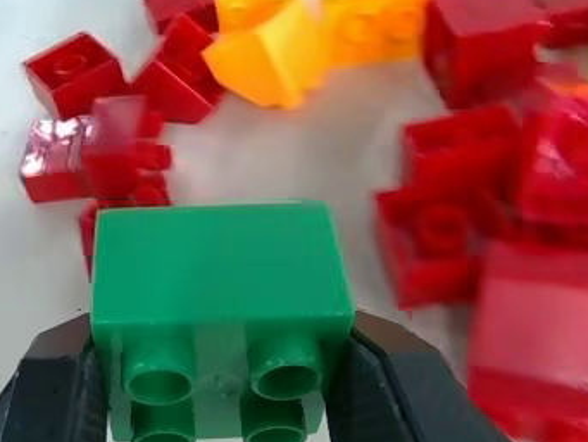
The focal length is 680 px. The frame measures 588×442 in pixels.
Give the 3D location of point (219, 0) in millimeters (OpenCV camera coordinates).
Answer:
(-29, -83, 263)

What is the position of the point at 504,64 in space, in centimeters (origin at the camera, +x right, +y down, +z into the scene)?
(6.8, -5.1, 24.1)

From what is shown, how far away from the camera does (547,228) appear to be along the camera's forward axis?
7.29 inches

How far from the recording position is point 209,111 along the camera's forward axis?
257 mm

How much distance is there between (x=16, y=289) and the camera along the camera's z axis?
21.9 centimetres

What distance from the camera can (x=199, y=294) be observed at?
8.4cm

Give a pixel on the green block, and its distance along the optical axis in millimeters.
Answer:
(221, 303), 84 millimeters

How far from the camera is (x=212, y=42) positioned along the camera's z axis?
26.1 centimetres

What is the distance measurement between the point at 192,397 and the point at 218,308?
0.061 ft

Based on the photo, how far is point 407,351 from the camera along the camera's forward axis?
3.21 inches

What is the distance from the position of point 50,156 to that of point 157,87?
4.9 cm

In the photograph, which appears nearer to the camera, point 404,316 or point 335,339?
point 335,339

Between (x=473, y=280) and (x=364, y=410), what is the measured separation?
0.12 meters

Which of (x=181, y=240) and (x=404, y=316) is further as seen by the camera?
(x=404, y=316)

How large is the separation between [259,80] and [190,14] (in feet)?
0.20

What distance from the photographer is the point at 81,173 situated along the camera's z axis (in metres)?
0.23

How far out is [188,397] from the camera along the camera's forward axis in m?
0.09

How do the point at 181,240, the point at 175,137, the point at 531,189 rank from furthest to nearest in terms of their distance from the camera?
the point at 175,137 → the point at 531,189 → the point at 181,240
